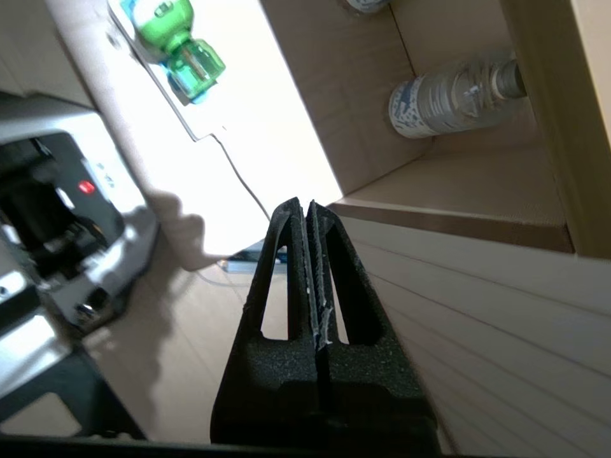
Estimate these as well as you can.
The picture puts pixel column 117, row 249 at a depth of 91.1 cm.
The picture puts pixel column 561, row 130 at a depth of 18.7 cm.
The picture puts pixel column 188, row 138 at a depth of 44.8 cm.
